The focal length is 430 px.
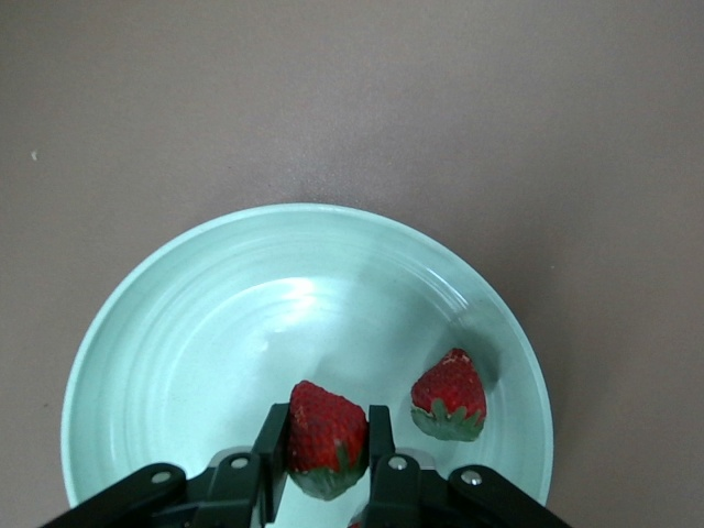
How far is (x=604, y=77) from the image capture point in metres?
0.186

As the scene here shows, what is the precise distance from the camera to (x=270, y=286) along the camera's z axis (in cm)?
18.7

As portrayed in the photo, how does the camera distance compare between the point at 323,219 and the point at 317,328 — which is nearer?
the point at 323,219

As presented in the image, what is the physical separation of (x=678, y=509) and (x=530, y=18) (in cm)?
23.1

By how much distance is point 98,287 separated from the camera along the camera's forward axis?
0.195m

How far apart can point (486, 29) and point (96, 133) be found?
7.14 inches

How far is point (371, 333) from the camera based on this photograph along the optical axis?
0.619 feet

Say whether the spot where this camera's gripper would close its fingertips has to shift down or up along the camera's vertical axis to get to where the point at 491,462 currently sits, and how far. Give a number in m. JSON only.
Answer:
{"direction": "down", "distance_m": 0.021}

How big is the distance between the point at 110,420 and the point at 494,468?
6.56 inches

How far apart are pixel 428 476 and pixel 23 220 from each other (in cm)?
20.5

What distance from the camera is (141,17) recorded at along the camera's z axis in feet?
0.622

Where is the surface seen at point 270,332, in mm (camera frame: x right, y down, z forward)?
(-38, 28, 190)

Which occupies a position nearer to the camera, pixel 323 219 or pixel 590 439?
pixel 323 219

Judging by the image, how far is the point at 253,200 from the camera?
0.192 m

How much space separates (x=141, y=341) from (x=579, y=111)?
216 millimetres

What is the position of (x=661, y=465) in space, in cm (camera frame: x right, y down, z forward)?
(14.0, 9.0, 19.3)

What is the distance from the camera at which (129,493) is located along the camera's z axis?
102 millimetres

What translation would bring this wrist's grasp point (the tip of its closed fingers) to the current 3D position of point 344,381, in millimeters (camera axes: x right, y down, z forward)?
(6, -12, 26)

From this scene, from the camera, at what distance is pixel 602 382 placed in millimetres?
192

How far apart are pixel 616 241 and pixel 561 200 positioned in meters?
0.031

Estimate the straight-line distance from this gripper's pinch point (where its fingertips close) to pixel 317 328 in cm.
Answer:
4.4

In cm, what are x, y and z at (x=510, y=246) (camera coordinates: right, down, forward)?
(6.9, -1.0, 19.0)

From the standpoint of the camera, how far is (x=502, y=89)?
187 millimetres

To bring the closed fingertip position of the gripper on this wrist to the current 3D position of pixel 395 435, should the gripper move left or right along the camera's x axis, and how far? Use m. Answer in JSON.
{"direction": "right", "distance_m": 0.028}
